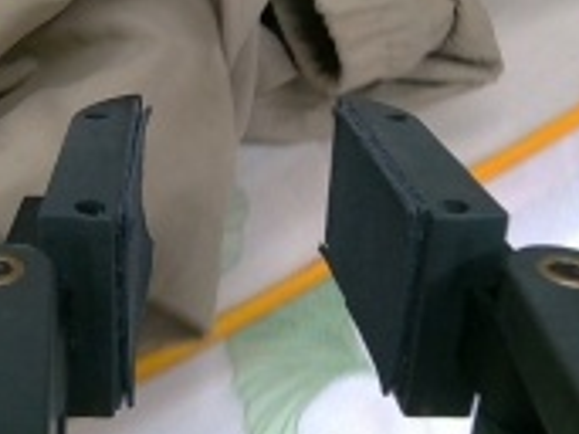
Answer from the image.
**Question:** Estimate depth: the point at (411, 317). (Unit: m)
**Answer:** Depth: 0.085 m.

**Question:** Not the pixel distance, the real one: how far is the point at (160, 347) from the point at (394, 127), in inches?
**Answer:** 3.3 in or so.

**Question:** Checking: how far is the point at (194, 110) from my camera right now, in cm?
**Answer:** Roughly 14.4 cm.

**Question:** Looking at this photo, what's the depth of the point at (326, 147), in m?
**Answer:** It's about 0.193 m away.

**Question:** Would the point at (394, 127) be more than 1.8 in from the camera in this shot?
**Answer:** yes

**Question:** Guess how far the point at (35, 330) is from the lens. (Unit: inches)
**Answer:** The depth is 2.5 in.

